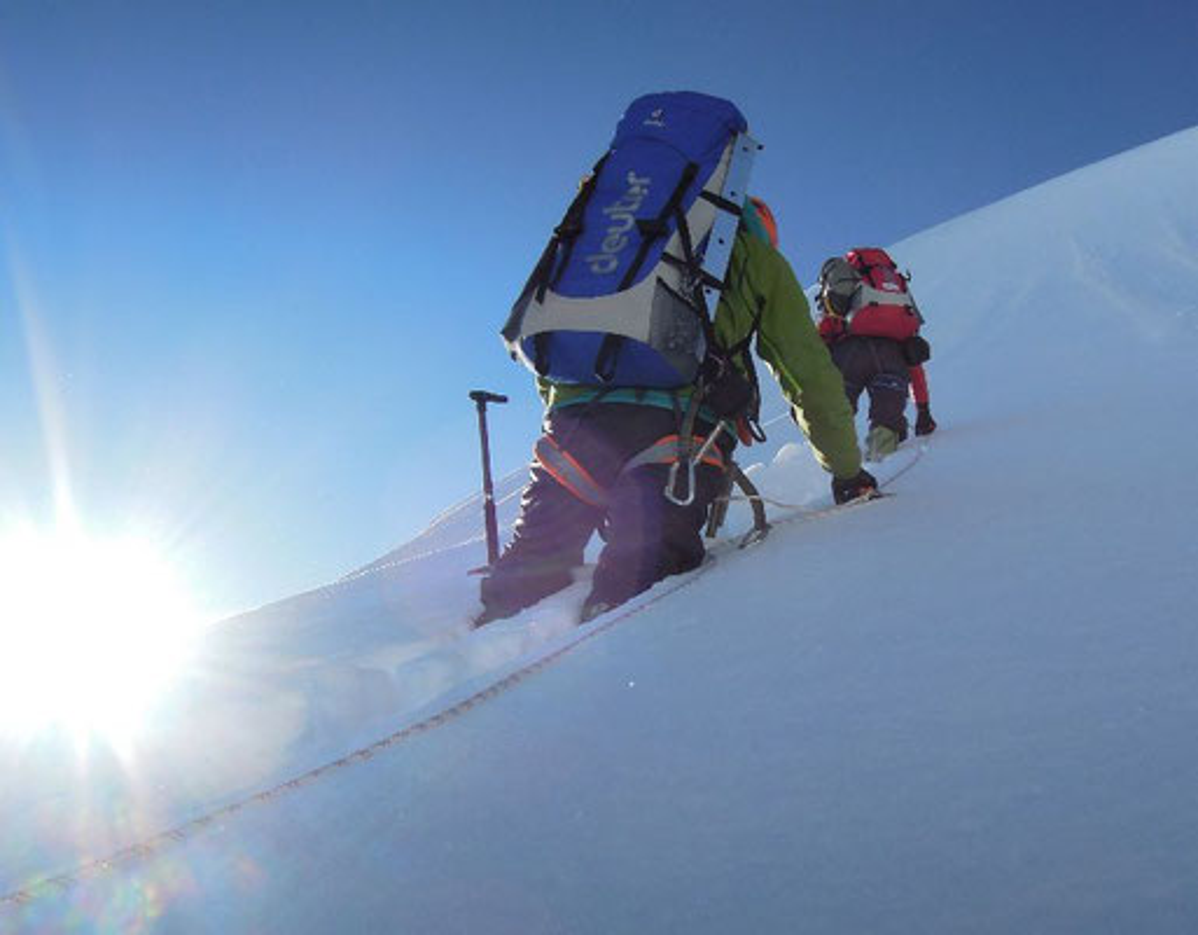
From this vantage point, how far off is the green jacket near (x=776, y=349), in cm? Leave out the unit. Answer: 263.6
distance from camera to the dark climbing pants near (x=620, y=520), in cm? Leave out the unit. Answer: 248.1
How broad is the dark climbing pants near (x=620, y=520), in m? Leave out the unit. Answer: 0.468
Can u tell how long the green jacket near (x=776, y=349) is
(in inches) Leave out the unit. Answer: 29.9
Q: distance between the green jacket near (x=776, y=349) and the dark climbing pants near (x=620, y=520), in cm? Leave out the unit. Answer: 59.2
